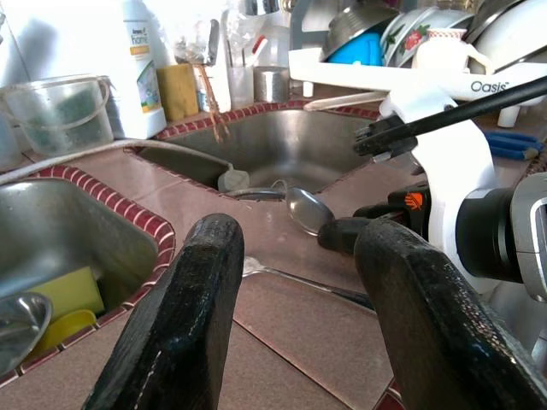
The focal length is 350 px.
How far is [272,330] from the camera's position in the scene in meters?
0.198

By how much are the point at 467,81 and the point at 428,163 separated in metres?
0.437

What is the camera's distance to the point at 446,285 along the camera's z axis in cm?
6.5

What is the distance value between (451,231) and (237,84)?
0.570 m

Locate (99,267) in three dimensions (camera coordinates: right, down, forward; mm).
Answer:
(-227, 83, 442)

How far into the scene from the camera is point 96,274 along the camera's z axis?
44.4 cm

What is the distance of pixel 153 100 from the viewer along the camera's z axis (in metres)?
0.525

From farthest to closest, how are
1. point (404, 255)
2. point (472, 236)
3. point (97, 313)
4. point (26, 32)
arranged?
point (26, 32) > point (97, 313) > point (472, 236) > point (404, 255)

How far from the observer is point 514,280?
0.164 m

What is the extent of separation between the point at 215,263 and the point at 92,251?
435mm

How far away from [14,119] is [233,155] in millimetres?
345

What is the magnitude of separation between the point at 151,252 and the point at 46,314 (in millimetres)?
106

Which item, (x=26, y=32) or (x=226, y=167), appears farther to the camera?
(x=226, y=167)

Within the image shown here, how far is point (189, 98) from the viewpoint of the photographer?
0.629m

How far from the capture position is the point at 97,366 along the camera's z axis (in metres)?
0.181

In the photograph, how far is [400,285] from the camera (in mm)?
75

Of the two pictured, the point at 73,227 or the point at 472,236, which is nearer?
the point at 472,236

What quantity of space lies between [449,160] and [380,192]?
16.8 cm

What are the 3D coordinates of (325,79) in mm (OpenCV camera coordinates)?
(97, -246, 688)

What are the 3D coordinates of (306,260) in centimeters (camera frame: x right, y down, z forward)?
(2.2, 4.2, 25.4)

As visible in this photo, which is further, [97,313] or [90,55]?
[90,55]

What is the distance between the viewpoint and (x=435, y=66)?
22.32 inches

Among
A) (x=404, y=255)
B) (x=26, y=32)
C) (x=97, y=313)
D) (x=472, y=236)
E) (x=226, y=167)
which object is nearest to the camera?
(x=404, y=255)
